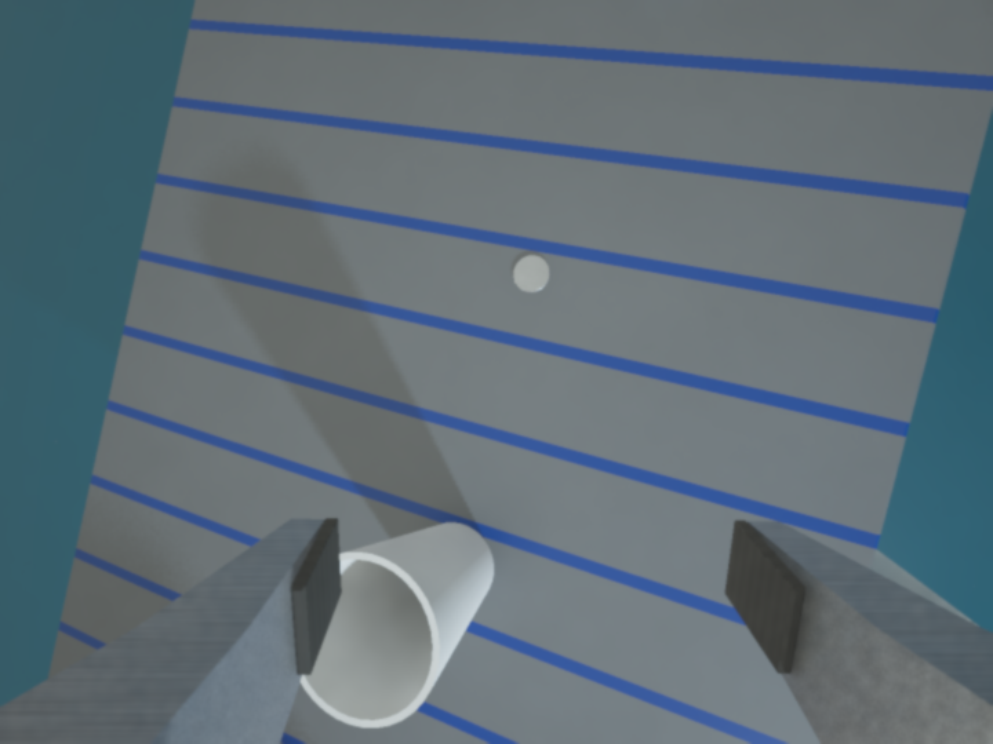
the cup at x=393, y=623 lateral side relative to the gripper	Left.
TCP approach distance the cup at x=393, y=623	18.9 cm.
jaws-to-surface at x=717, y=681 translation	Right 11.7 cm, then down 18.5 cm, then forward 17.2 cm.
